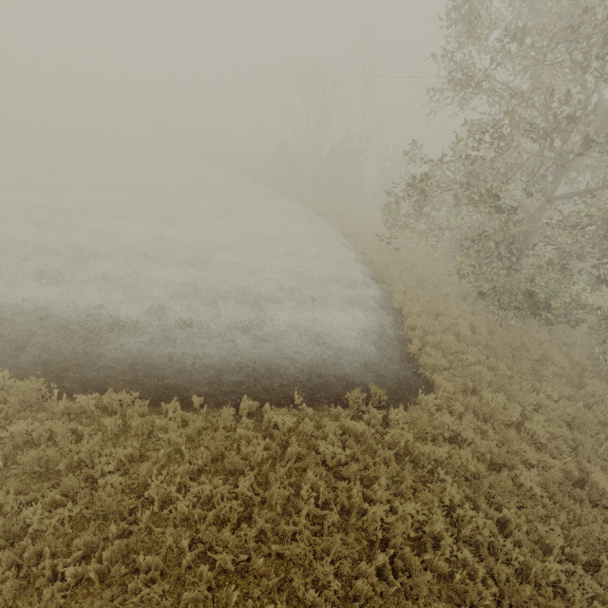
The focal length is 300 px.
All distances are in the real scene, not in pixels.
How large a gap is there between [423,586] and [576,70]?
37.0 feet

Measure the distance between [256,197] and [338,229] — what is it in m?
8.82

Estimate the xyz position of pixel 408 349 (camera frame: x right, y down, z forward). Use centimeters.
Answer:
(365, 157, 1058)

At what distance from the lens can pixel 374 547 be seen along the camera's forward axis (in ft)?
17.2

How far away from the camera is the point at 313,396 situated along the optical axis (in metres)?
8.05

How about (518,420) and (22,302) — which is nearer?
(518,420)

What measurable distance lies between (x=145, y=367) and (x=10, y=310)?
15.3ft

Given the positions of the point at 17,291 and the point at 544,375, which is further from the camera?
the point at 544,375

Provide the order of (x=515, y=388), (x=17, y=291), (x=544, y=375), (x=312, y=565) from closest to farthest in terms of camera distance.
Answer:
(x=312, y=565) < (x=515, y=388) < (x=17, y=291) < (x=544, y=375)

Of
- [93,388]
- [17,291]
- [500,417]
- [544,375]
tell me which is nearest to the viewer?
[93,388]

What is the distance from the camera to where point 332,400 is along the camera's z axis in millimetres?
8055

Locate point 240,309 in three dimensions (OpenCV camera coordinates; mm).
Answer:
(-2310, 191, 11117)

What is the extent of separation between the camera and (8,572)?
4.05m

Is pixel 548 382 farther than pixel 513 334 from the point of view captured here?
No

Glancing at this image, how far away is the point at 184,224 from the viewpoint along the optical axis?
59.0ft

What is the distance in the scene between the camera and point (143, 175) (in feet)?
85.9

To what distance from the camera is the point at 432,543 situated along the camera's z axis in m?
5.58

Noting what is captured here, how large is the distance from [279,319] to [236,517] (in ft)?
21.8

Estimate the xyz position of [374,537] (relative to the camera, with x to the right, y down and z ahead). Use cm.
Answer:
(122, 403, 526)

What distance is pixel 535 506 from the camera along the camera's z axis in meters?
6.49
